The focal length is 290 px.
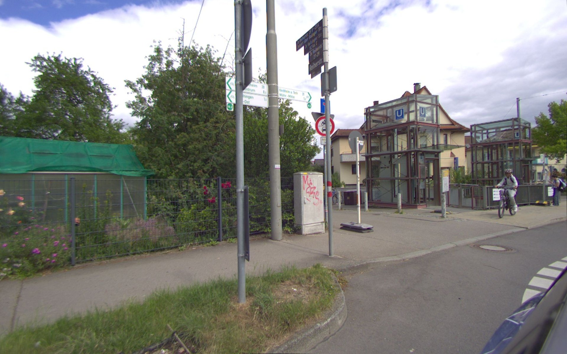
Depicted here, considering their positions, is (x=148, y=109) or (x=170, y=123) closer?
(x=148, y=109)

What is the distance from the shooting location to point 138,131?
9.56 metres

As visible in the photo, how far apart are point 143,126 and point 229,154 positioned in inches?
121

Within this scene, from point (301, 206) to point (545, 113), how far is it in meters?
42.0

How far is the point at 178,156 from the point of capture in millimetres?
9838

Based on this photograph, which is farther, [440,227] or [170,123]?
[170,123]

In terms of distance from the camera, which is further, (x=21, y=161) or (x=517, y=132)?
(x=517, y=132)

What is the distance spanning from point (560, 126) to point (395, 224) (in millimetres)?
37275

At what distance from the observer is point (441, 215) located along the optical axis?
10375 mm

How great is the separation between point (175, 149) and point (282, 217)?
159 inches

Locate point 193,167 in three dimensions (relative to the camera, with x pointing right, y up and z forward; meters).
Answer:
(-2.53, 0.18, 8.59)

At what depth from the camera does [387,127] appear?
46.2 ft

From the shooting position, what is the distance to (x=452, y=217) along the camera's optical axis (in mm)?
10198

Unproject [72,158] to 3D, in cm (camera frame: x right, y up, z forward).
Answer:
(-549, 38, 778)

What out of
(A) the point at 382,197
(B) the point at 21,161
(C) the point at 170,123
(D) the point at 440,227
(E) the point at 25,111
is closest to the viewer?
(B) the point at 21,161

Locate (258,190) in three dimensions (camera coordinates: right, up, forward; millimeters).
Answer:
(-485, -384, 6795)

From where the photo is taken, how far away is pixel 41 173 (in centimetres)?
689

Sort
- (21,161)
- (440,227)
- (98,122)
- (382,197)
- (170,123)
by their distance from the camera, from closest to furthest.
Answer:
(21,161) → (440,227) → (170,123) → (382,197) → (98,122)

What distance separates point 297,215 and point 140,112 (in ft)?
17.0

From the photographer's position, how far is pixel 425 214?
35.6 feet

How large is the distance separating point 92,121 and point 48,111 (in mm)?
2425

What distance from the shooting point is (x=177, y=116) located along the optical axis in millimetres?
9588

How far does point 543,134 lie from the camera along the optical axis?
114 ft
